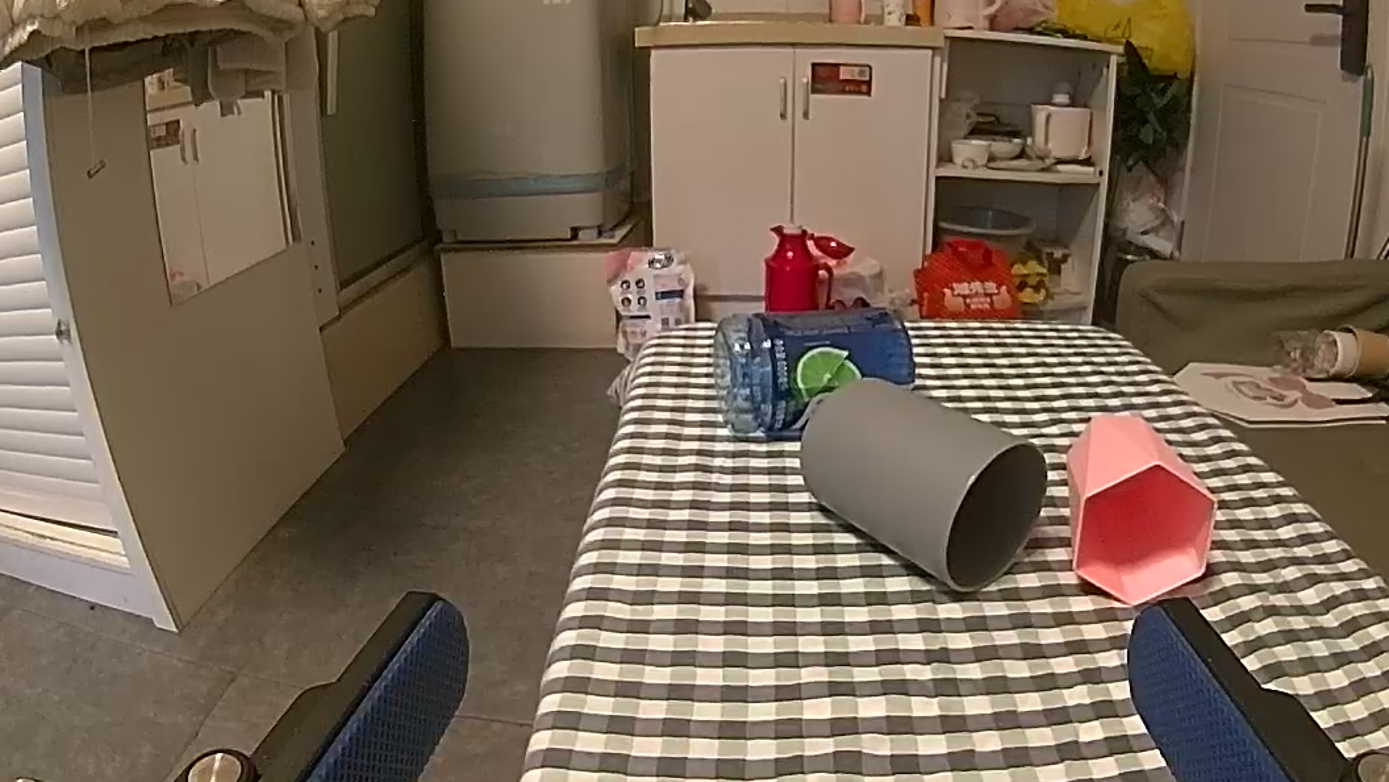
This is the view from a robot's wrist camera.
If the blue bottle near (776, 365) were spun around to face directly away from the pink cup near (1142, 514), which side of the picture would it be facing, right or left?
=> left
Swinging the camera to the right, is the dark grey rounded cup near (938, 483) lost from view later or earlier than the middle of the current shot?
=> later
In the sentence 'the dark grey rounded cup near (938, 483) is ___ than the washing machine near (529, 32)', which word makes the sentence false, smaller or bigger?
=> bigger
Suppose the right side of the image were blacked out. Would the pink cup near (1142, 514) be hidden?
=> yes
